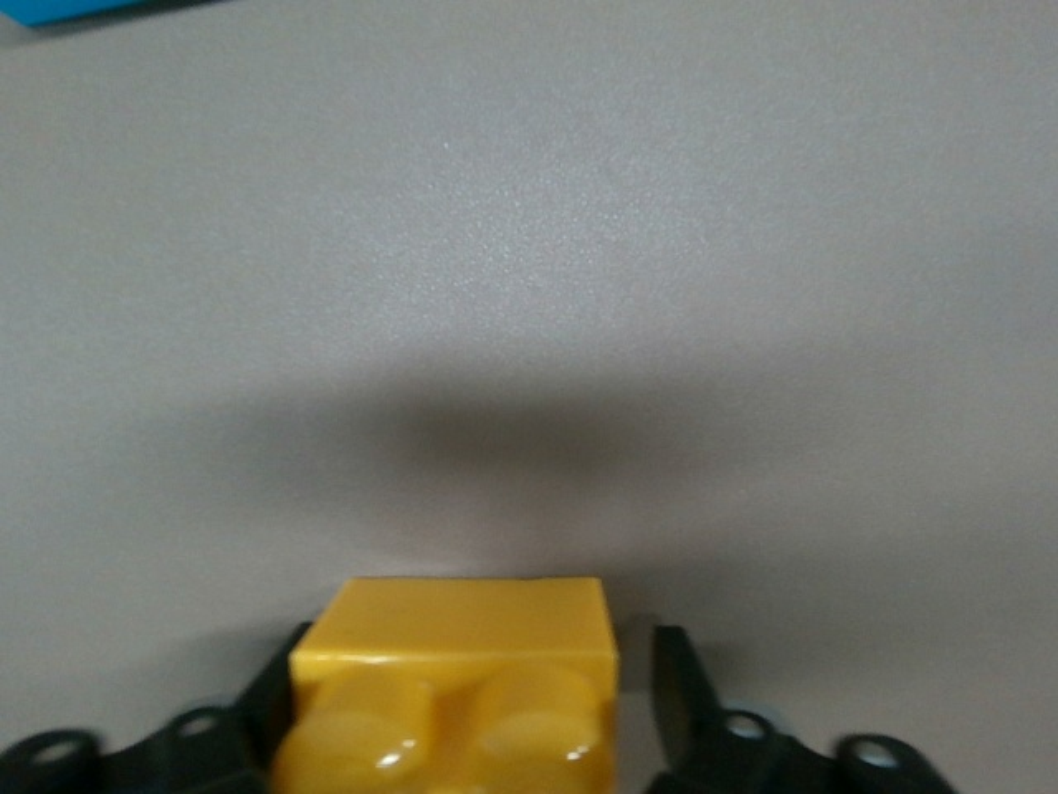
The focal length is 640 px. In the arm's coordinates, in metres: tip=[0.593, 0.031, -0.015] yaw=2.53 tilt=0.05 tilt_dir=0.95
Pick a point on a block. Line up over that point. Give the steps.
Block: pixel (455, 685)
Going straight down, the gripper lands at: (493, 646)
Gap right in the image ≈ -0.003 m
Gap up in the image ≈ 0.017 m, after correcting for the viewing angle (in raw pixels, the point is below the landing spot)
Image right, in the arm's axes = (cos(yaw), sin(yaw)) = (cos(2.53), sin(2.53)) = (-0.819, 0.574)
Image up, in the arm's axes = (-sin(yaw), cos(yaw)) = (-0.574, -0.819)
Move = gap right * image right + gap up * image up = -0.003 * (-0.819, 0.574) + 0.017 * (-0.574, -0.819) = (-0.007, -0.016) m
New position = tip + move = (0.593, 0.031) + (-0.007, -0.016) = (0.586, 0.015) m
Distance to move = sqrt((-0.007)^2 + (-0.016)^2) = 0.017 m
Lined up before the move (within 0.02 m)? 0.017 < 0.02, so yes
